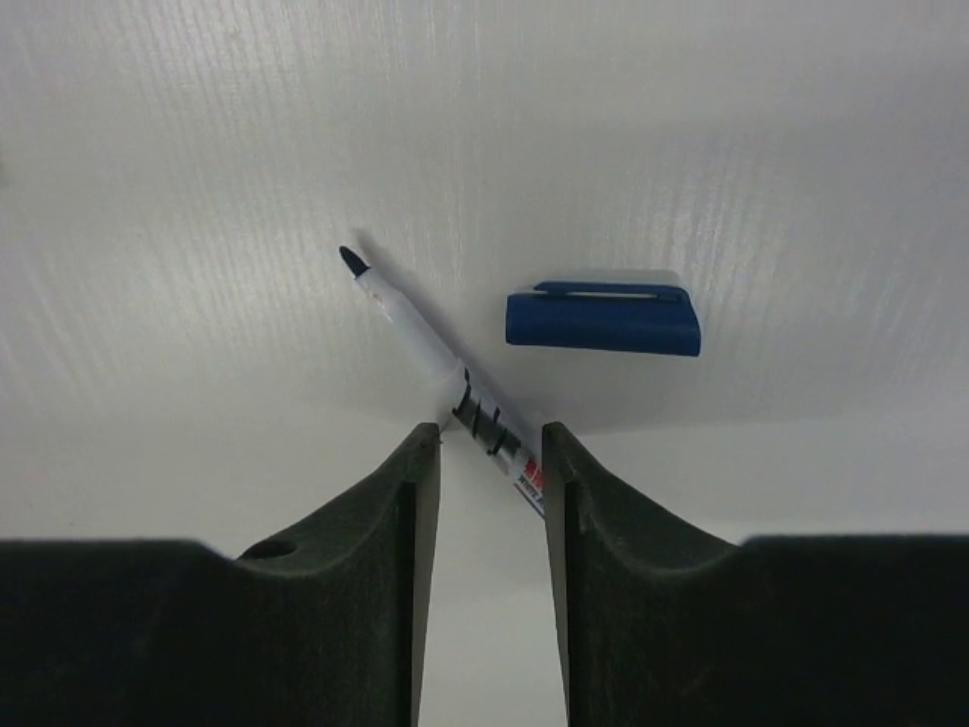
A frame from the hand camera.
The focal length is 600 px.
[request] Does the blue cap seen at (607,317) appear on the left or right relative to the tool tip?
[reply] right
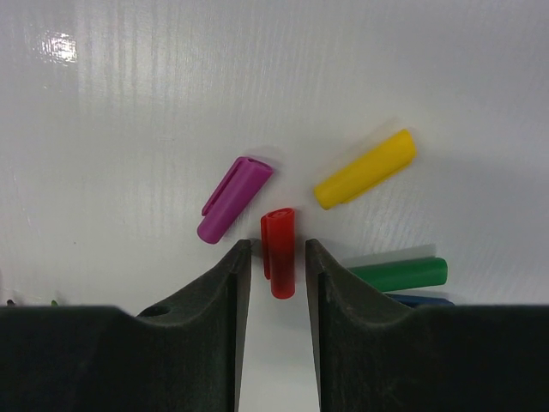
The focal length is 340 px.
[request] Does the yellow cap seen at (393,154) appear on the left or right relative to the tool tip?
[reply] right
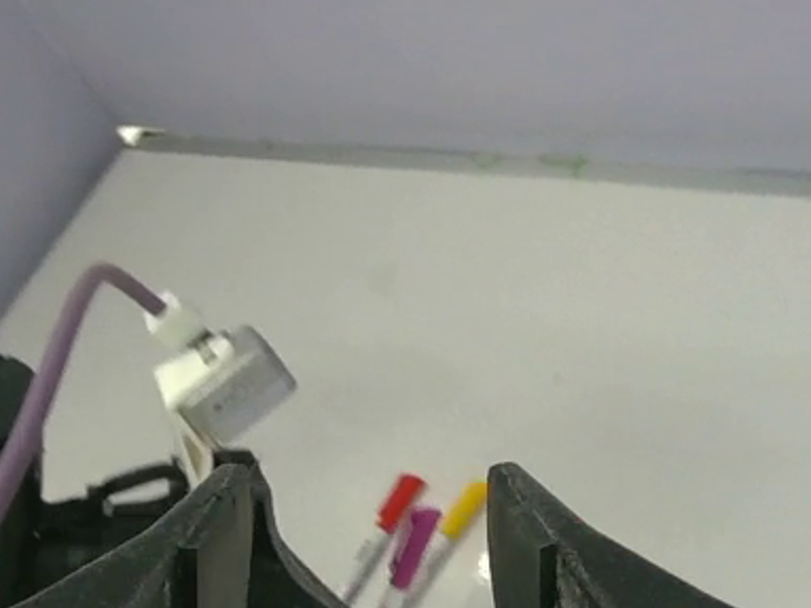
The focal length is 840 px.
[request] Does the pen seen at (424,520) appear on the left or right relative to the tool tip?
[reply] right
